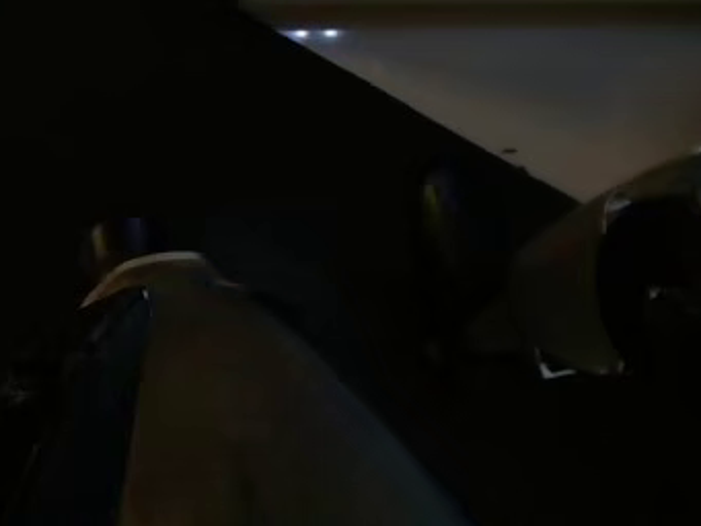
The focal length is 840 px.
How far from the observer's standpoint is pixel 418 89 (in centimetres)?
68.9

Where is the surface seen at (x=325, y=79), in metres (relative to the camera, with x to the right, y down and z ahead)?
(-0.020, -0.147, 0.663)

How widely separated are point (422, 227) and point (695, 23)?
1.147ft

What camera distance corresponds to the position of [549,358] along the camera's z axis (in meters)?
0.528

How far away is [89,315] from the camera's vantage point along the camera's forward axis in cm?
10.1

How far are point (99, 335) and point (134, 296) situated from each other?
0.014 meters

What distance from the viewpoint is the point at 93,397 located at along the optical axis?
3.58 inches

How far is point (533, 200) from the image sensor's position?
741 mm

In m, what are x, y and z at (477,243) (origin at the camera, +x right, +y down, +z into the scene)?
(0.102, -0.017, 0.677)

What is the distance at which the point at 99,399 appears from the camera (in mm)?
93

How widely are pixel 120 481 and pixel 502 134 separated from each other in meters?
0.657

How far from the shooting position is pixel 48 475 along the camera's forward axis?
7.7 centimetres

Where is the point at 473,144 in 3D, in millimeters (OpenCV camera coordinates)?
(105, -101, 712)

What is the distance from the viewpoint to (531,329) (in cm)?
52.4

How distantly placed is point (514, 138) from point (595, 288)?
35.9 centimetres

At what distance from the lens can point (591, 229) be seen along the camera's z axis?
39.2 centimetres
